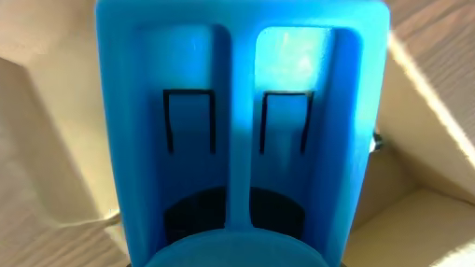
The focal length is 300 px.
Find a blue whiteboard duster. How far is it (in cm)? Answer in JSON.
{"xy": [240, 168], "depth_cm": 6.4}
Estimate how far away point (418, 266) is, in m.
0.178
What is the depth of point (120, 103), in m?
0.059
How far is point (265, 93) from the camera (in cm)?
6.5
